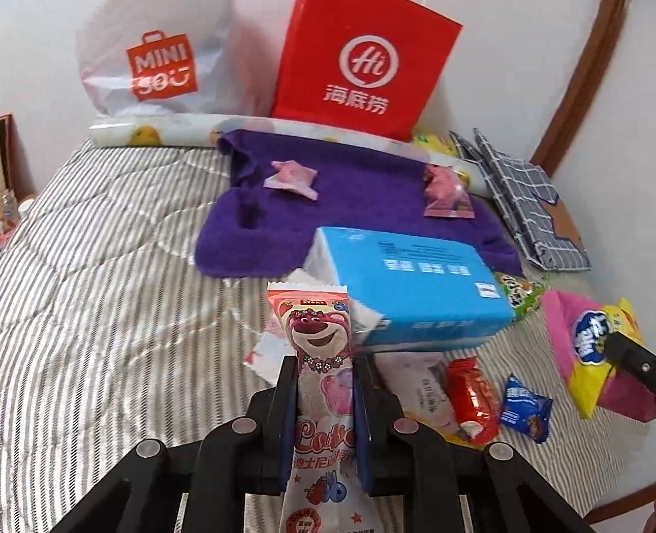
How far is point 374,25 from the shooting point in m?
0.34

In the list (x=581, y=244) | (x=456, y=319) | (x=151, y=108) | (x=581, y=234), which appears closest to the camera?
(x=456, y=319)

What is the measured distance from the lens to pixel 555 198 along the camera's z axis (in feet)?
1.84

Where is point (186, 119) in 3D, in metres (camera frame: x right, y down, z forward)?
(-0.179, -0.191, 0.339)

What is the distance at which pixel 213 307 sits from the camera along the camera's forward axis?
218mm

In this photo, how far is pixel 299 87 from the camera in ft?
1.31

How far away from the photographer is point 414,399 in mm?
187

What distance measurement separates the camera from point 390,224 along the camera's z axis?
35.4 centimetres

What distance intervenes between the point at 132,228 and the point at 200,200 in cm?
7.8

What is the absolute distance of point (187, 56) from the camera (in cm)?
29.4

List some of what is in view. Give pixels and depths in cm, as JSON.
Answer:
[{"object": "red paper carrier bag", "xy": [359, 52], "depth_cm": 36.8}, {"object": "red foil snack", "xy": [468, 398], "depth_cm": 19.2}, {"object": "pink bear", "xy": [327, 385], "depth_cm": 10.5}, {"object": "small blue wrapped candy", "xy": [527, 408], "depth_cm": 20.5}, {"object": "purple towel", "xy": [318, 199], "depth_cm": 34.6}, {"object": "white plastic Miniso bag", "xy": [156, 42], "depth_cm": 26.4}]

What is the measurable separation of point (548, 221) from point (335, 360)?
604 mm

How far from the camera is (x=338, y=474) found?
0.09 m

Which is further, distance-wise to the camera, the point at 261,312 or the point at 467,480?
the point at 261,312

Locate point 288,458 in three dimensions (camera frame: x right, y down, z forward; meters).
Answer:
(-0.010, 0.050, 0.071)

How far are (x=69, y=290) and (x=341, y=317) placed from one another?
21.7cm

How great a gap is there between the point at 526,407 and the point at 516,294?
0.13 m

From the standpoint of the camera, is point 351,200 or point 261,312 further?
point 351,200
